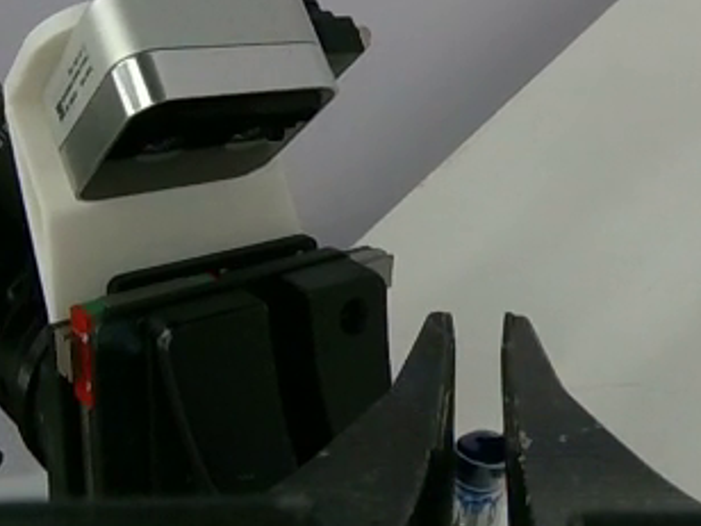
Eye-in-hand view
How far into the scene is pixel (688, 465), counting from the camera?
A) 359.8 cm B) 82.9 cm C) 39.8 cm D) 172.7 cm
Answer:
C
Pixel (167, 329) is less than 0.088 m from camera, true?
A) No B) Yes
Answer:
A
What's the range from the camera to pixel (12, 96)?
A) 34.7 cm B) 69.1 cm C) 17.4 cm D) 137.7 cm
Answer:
C
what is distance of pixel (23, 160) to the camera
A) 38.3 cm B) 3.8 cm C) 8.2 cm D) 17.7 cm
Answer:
D
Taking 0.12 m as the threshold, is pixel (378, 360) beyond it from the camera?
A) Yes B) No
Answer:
A
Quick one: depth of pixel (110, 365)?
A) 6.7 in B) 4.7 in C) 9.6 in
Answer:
A
